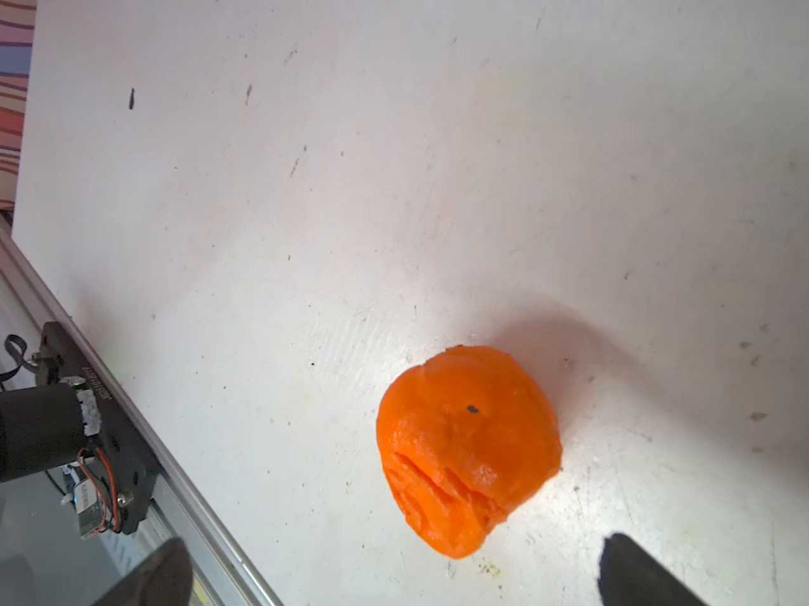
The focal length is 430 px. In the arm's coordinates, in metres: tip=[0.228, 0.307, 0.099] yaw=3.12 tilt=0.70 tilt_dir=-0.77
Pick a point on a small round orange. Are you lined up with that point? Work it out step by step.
Small round orange: pixel (469, 430)
Where the gripper would land if lowered straight down: (468, 499)
Gap right in the picture ≈ 0.001 m
Gap up in the picture ≈ 0.019 m
Picture right, in the arm's axes = (cos(yaw), sin(yaw)) = (cos(3.12), sin(3.12)) = (-1.000, 0.022)
Picture up, in the arm's axes = (-sin(yaw), cos(yaw)) = (-0.022, -1.000)
Move = gap right · picture right + gap up · picture up = 0.001 · (-1.000, 0.022) + 0.019 · (-0.022, -1.000) = (-0.001, -0.019) m
Goal = tip + move = (0.228, 0.307) + (-0.001, -0.019) = (0.227, 0.288) m
Distance to move = √((-0.001)² + (-0.019)²) = 0.019 m
Lined up (within 0.02 m)? 0.019 < 0.02, so yes
